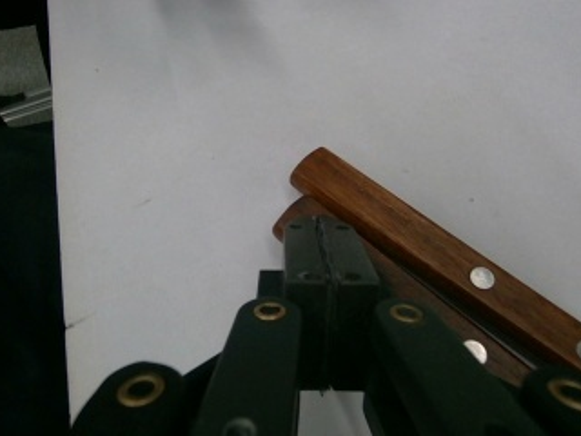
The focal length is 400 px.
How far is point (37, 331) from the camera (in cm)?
20.5
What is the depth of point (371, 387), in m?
0.070
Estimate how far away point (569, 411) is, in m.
0.047
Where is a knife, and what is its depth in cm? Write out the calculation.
Pixel: (478, 286)
Endpoints: (467, 312), (498, 266)
Size in the image = √((498 - 467)² + (312 - 266)²) = 55 px
Actual size ≈ 1.4 cm
Distance from the camera = focal length × actual size / size in the image = 400 × 1.4 / 55 = 10.2 cm
